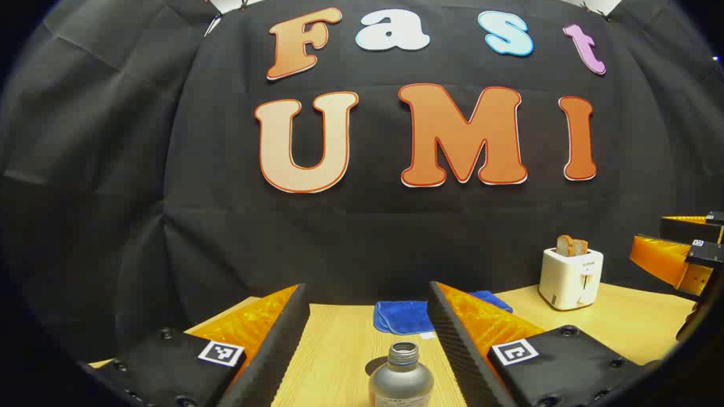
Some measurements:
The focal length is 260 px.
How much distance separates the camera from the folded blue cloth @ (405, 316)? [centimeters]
Depth: 57.0 centimeters.
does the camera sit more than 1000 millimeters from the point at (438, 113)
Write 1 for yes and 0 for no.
0
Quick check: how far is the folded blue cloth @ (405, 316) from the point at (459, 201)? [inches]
Around 14.4 inches, point to point.
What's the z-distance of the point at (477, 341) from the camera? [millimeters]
The point at (477, 341) sits about 81 millimeters away.
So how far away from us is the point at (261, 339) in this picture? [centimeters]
About 8.6 centimeters from the camera.
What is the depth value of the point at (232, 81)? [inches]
The depth is 26.6 inches.
